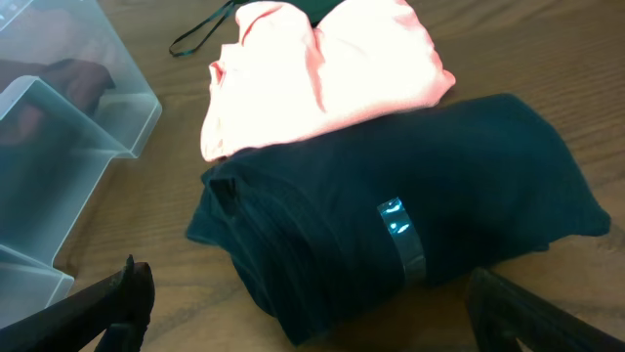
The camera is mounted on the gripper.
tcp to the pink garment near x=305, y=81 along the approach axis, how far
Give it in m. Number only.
0.161
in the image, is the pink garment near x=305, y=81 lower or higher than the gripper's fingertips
higher
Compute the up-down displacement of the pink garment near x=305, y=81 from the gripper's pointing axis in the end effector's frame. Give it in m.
0.038 up
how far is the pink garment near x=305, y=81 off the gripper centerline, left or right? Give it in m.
0.004 to the left
